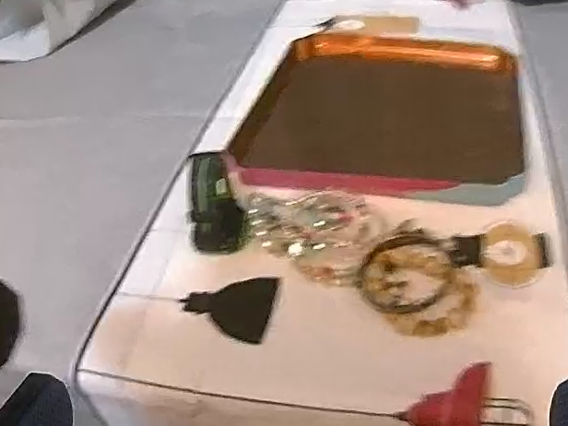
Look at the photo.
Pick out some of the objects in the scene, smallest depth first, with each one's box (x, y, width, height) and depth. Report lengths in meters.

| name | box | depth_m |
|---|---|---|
| black wristwatch | [446, 221, 107, 65] | 0.384 |
| brown rectangular tray | [226, 31, 299, 174] | 0.517 |

